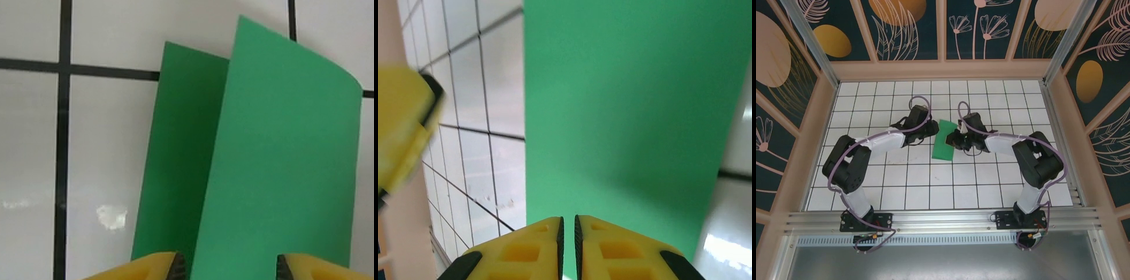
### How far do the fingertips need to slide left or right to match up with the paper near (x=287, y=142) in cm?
right 2.2

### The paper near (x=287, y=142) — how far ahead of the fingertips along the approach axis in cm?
8.2

